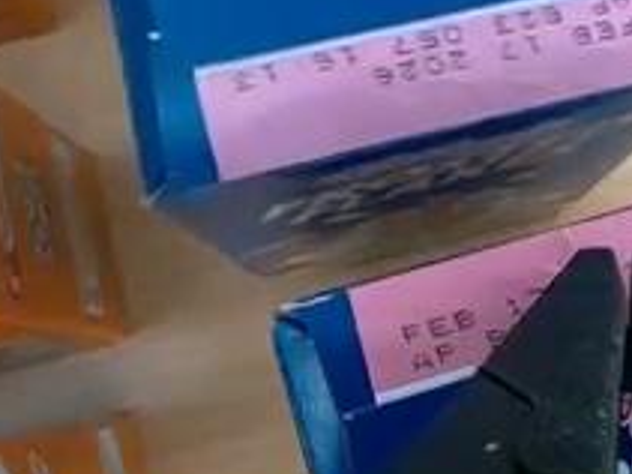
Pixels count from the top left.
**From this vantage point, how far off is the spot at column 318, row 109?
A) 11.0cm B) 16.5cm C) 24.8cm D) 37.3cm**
A) 11.0cm

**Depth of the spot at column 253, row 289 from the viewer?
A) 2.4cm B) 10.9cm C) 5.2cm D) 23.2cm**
D) 23.2cm

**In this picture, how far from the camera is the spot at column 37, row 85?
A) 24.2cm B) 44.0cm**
A) 24.2cm

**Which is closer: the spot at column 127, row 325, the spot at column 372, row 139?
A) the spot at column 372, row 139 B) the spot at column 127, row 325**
A) the spot at column 372, row 139

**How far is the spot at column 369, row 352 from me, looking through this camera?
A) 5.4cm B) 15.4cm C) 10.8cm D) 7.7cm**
C) 10.8cm

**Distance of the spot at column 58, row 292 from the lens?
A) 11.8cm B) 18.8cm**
B) 18.8cm

